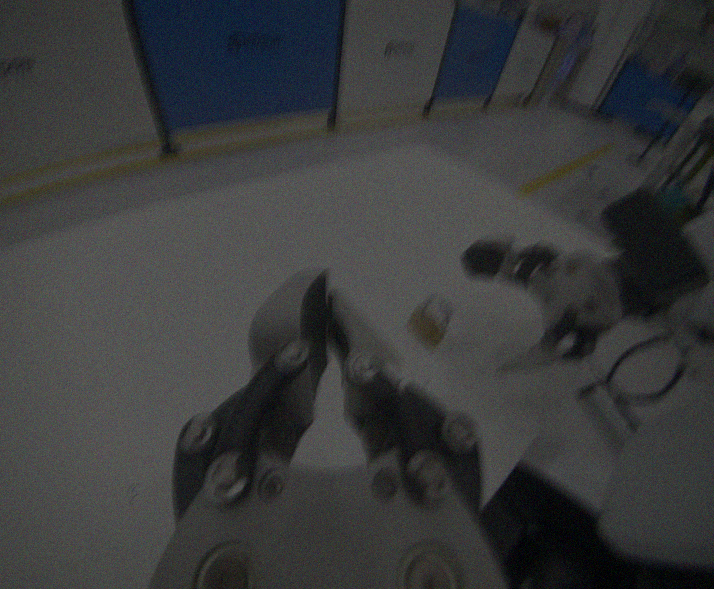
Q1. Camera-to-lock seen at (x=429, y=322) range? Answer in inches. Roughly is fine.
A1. Somewhere near 12in.

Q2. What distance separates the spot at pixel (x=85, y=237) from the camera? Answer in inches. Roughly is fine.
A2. Around 15in.

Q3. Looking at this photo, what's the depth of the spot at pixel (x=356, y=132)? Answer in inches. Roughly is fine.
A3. Roughly 94in.

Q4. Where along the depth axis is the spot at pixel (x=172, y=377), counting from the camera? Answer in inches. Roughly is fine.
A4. It's roughly 11in from the lens.

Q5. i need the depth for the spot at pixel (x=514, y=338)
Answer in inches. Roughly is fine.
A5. Roughly 14in from the viewpoint.

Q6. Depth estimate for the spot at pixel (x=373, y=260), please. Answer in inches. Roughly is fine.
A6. 16in from the camera.

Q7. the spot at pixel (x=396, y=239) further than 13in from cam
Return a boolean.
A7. True

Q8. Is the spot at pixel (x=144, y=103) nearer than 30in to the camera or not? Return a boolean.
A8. False

